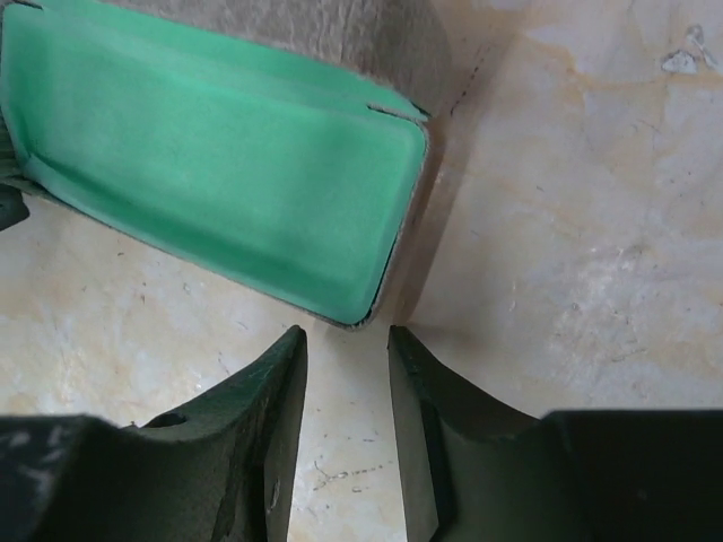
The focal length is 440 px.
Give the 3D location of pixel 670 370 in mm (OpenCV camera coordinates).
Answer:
(92, 29, 130)

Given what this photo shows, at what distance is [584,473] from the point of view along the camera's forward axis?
0.033 m

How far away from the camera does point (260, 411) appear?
0.264ft

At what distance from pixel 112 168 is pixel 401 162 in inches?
4.40

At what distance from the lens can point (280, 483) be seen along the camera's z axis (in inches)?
3.69

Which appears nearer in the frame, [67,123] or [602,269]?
[602,269]

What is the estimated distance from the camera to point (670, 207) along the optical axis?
122mm

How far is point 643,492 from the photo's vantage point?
0.101 feet

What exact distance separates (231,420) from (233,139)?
10.9cm

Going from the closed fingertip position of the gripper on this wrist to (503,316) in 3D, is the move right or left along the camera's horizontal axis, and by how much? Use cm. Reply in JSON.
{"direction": "right", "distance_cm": 4.9}

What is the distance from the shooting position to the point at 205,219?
16.0 cm

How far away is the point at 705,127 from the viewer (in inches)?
4.57

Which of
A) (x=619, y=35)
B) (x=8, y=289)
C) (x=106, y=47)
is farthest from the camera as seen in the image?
(x=8, y=289)

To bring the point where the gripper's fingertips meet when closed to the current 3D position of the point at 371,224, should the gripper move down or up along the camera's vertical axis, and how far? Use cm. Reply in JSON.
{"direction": "up", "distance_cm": 3.6}

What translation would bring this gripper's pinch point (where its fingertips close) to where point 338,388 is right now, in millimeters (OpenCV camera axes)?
(-5, 22, 14)

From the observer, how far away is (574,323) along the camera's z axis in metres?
0.135

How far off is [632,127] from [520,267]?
0.049 metres

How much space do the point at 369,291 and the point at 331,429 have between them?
5.9cm

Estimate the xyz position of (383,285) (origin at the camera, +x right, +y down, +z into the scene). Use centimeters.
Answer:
(0.7, 0.3, 14.5)

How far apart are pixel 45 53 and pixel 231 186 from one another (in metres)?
0.087

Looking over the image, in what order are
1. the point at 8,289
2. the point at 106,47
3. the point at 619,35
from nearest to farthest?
the point at 619,35
the point at 106,47
the point at 8,289

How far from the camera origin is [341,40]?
0.085 meters

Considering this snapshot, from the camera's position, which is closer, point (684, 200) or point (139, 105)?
point (684, 200)

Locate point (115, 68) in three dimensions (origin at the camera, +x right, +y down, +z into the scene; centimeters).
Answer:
(-8.9, -7.4, 15.8)

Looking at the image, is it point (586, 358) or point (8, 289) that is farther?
point (8, 289)

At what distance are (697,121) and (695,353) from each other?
0.065 m

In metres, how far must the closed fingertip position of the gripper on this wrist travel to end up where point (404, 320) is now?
0.019
